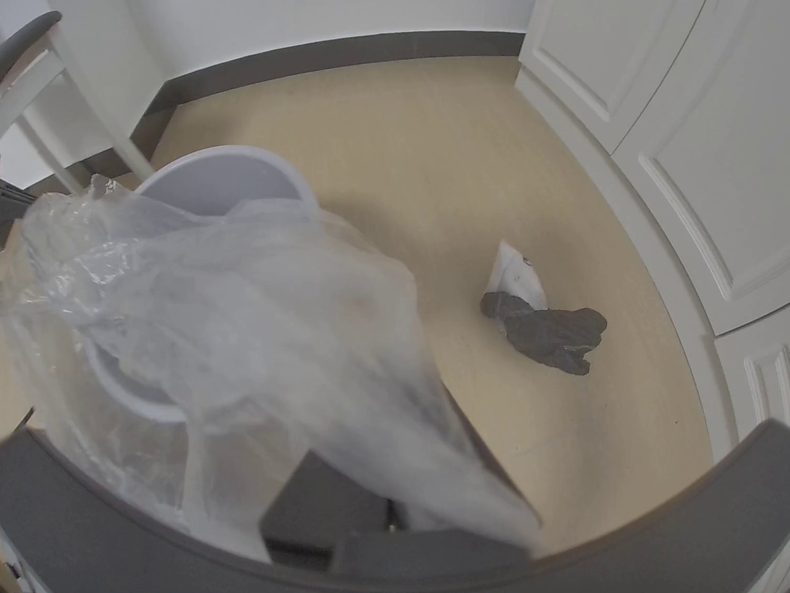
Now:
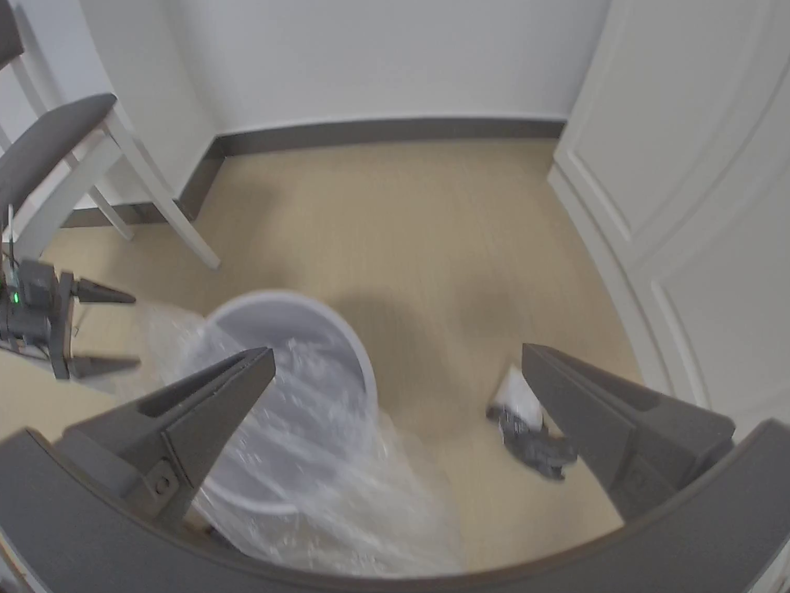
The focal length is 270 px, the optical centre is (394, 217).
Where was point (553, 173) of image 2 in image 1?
[520, 78]
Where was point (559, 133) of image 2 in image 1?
[522, 40]
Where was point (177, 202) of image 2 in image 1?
[128, 137]
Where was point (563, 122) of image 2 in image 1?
[525, 33]
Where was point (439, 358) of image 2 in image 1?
[418, 253]
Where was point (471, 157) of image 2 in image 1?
[434, 71]
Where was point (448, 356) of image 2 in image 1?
[429, 251]
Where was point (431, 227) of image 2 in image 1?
[396, 131]
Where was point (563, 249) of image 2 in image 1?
[539, 145]
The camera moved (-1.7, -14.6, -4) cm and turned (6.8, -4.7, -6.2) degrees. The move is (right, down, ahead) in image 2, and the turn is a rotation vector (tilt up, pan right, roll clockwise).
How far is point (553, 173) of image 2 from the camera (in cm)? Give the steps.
Match in image 1: (520, 78)
Lens distortion: too large to triangulate
Depth by eye: about 75.3 cm
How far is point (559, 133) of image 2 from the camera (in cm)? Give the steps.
Match in image 1: (522, 40)
Lens distortion: too large to triangulate
Depth by eye: about 89.5 cm
